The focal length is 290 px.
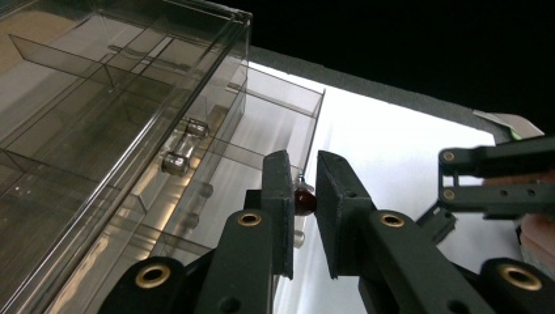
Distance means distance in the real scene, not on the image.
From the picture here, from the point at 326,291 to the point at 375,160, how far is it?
134 millimetres

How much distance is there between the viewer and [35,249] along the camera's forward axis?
0.186m

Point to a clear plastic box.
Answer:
(131,123)

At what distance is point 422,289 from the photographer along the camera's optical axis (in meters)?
0.050

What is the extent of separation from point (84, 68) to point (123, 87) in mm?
24

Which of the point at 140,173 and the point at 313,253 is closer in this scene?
the point at 140,173

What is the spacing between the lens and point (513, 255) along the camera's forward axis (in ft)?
0.794

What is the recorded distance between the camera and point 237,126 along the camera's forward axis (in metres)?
0.273

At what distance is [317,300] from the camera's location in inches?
7.75

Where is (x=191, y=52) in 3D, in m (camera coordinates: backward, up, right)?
(-0.223, 0.082, -0.068)

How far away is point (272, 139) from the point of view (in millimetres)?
273

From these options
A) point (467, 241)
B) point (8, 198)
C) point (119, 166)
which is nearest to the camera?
point (119, 166)

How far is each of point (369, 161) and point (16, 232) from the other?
0.926 ft

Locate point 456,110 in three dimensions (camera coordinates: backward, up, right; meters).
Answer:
(-1.179, 0.195, 0.746)

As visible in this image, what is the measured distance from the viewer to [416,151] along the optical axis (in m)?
0.294

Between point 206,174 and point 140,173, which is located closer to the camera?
point 140,173

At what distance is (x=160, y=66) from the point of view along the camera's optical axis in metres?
0.226

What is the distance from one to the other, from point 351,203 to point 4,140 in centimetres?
27.9

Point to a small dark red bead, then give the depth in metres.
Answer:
(304, 200), 0.099 metres
